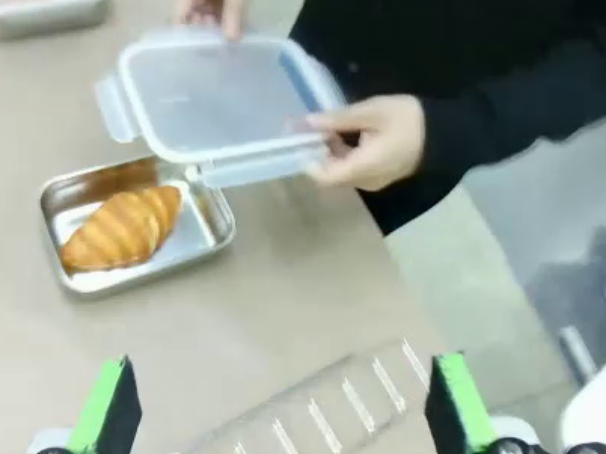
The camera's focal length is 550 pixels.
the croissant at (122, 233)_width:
74 mm
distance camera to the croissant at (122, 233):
537 mm
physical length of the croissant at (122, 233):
112 mm
